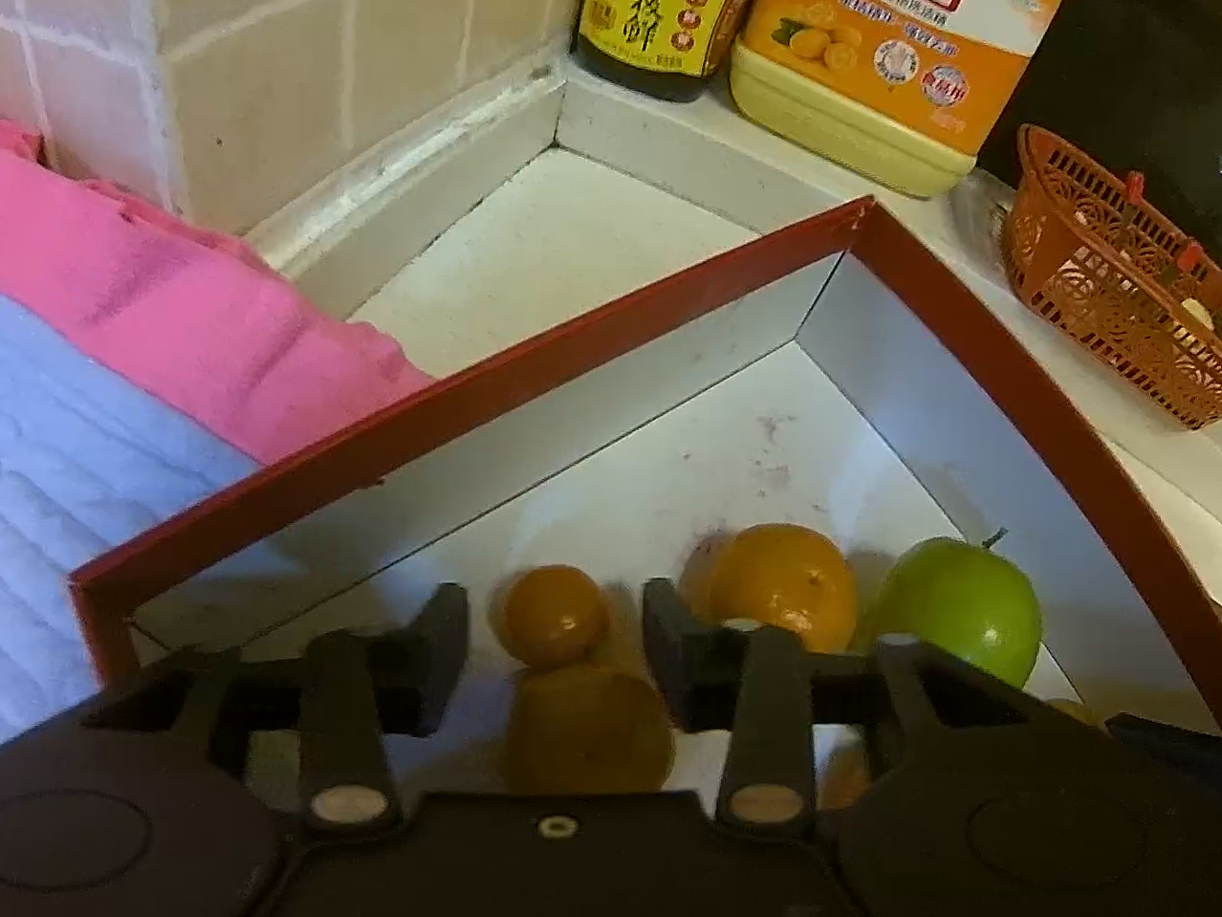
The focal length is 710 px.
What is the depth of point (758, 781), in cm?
6.3
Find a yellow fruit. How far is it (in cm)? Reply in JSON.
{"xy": [774, 575], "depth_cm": 16.1}
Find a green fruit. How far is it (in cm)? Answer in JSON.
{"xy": [949, 592], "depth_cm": 15.4}
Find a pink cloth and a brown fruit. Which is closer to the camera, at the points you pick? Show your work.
Pink cloth: at (168, 303), depth ≈ 18.0 cm
Brown fruit: at (556, 609), depth ≈ 15.8 cm
Compare the depths: 15.8 < 18.0
Closer to the camera: brown fruit
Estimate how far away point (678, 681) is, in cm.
10.9
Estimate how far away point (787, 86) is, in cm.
32.8
